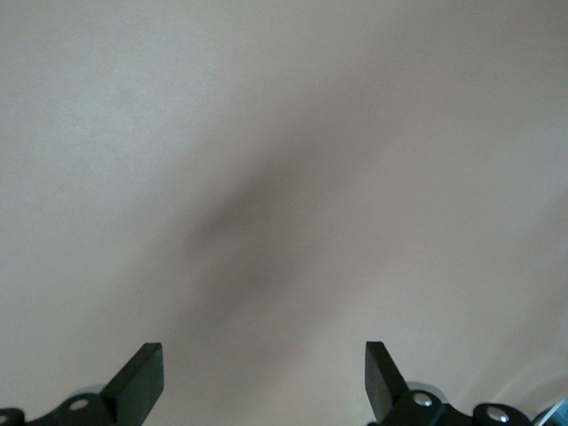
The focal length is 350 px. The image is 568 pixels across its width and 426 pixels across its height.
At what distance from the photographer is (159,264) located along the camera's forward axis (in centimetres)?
37.5

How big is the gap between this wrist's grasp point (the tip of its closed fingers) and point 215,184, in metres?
0.239

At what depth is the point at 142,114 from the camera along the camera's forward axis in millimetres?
336

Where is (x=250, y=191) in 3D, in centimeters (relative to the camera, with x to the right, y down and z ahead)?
(-4.0, -2.9, 38.5)

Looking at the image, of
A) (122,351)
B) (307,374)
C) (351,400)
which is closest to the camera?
(122,351)

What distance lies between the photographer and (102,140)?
1.088 ft

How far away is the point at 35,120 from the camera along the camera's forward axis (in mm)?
313

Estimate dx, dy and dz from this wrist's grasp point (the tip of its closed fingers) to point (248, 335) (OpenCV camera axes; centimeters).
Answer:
(-3.7, 8.5, 26.2)

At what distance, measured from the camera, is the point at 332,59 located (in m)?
0.377

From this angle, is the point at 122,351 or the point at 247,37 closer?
the point at 247,37

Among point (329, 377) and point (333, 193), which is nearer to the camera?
point (333, 193)

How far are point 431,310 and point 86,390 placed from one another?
0.455m

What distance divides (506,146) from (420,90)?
6.40 inches

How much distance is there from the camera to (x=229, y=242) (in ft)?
1.285

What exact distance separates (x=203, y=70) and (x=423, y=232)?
1.113 ft

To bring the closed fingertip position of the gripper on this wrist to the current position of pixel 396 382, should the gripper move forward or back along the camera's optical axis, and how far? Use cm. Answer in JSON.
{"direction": "back", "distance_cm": 4.9}

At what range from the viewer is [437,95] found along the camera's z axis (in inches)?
16.66

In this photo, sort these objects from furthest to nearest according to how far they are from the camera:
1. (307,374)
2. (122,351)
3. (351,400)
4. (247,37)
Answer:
(351,400)
(307,374)
(122,351)
(247,37)

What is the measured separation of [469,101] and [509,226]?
20.2 cm

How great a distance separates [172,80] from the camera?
0.337 m

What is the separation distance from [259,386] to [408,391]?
1.259ft

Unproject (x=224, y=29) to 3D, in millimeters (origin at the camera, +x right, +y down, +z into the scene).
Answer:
(-62, -186, 339)

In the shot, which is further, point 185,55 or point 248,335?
point 248,335

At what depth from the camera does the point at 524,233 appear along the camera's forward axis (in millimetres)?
519

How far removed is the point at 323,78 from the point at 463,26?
19.3 centimetres

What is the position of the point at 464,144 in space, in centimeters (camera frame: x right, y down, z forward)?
(23.5, -9.6, 45.1)

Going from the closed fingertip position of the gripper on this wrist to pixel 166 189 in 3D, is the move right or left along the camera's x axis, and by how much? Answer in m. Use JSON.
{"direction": "left", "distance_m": 0.115}
